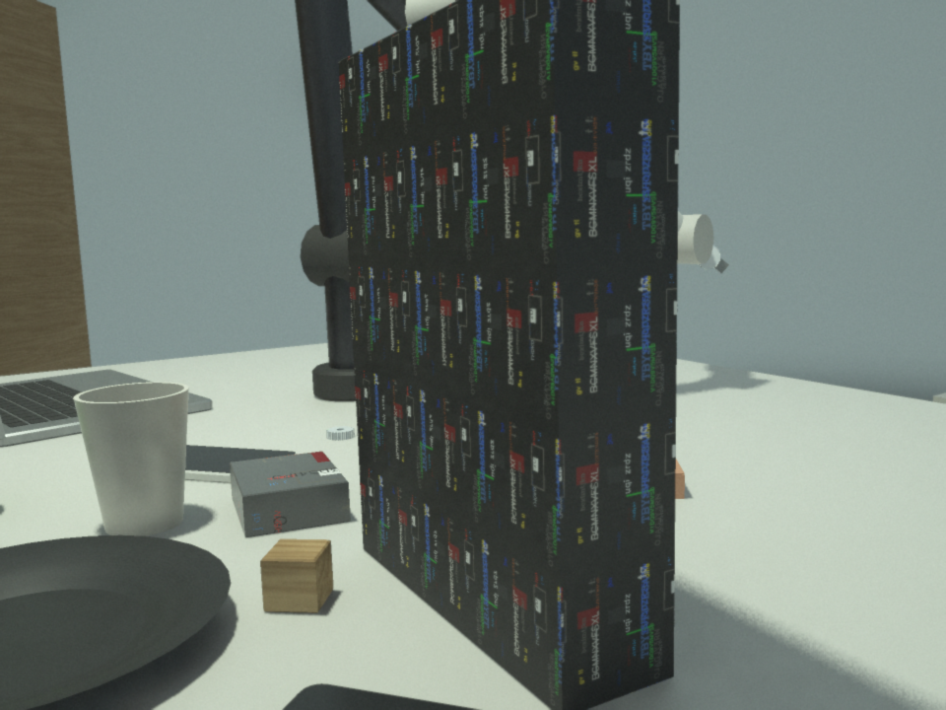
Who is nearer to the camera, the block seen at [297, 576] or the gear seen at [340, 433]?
The block.
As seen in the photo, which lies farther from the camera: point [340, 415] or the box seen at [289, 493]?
Point [340, 415].
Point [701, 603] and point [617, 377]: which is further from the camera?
Point [701, 603].
